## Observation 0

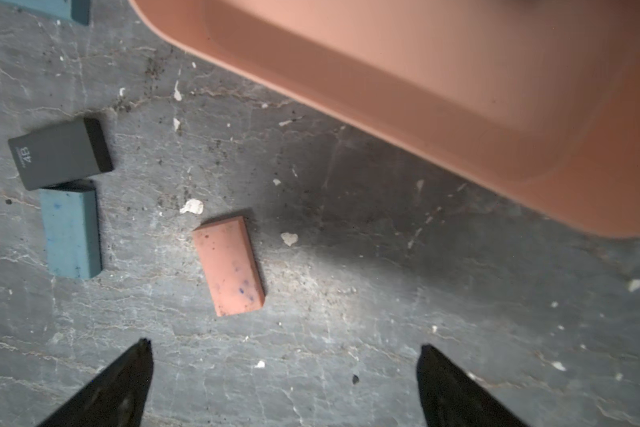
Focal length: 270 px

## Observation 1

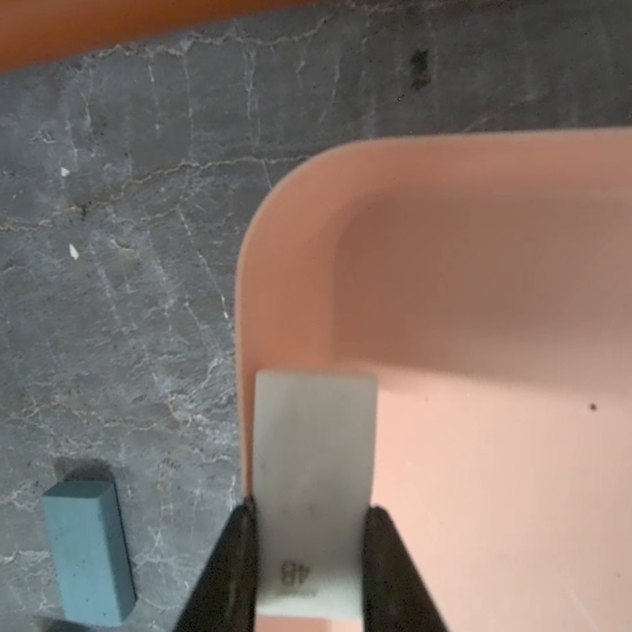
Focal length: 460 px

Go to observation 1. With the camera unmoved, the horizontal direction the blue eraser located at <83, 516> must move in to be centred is right.
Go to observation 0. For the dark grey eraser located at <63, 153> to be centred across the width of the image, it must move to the right.
